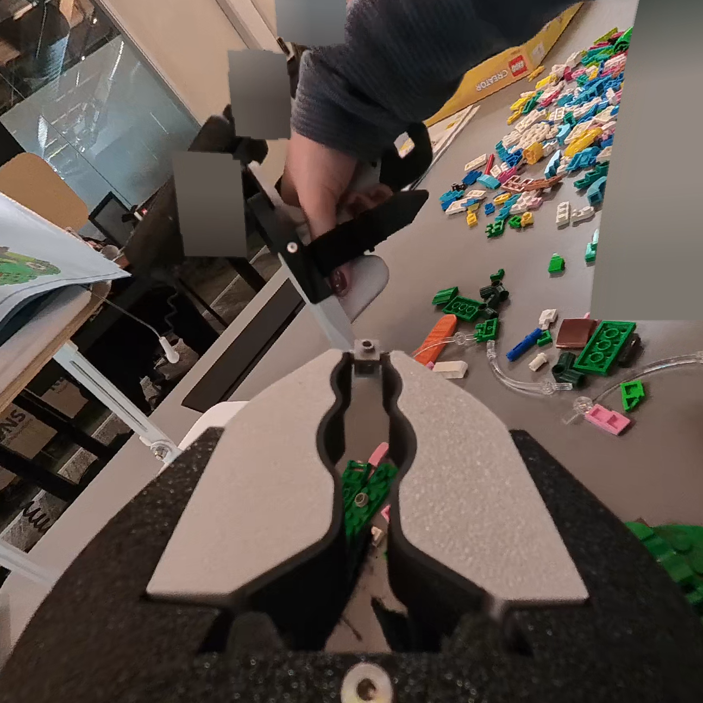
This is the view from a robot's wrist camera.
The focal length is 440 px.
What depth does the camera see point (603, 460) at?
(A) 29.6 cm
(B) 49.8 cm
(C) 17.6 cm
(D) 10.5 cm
C

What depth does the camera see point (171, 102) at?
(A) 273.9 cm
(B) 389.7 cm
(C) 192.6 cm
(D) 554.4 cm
B

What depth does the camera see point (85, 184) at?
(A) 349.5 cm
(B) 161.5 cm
A

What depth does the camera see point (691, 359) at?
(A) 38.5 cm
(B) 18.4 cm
B

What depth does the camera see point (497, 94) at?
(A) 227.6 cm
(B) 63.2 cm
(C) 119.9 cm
B

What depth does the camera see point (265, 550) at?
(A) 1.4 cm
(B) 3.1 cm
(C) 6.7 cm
C

